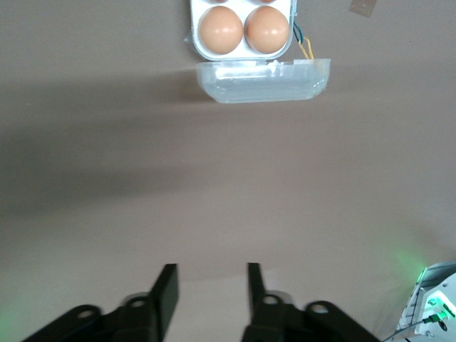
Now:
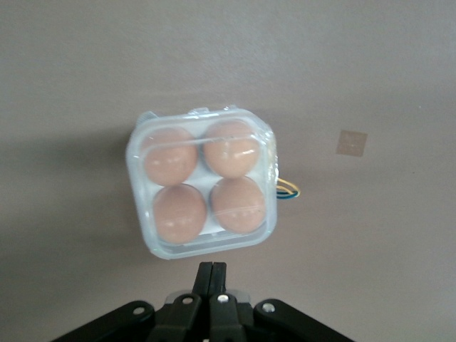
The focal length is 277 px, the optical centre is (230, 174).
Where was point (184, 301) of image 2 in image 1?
on the gripper
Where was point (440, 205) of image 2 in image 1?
[426, 77]
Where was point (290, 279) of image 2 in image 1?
[294, 125]
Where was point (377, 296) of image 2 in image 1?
[360, 153]
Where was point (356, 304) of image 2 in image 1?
[343, 157]
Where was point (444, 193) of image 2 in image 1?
[432, 66]
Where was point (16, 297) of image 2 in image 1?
[79, 104]
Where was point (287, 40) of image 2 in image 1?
out of view
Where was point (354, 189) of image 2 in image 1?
[358, 49]
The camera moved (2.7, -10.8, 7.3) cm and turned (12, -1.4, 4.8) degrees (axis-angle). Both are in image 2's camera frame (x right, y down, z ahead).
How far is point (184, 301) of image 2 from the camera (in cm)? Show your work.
In image 1: it moves with the camera, so can't triangulate
Depth ~ 11.7 cm
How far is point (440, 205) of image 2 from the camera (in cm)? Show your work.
In image 1: (426, 77)
Lens distortion: small
Corrected for the turn = (426, 77) rotated by (-12, 1.4, -4.8) degrees = (419, 122)
Parallax in y = 122 - 205 = -83 px
Pixels from centre = 122 - 174 = -52 px
Depth = (focal length * move down - pixels from centre * move ahead) / parallax = (277 * (-10.8) - (-52) * 7.3) / (-83) = (-2991.6 - (-379.6)) / (-83) = -2612 / (-83) = 31.5 cm
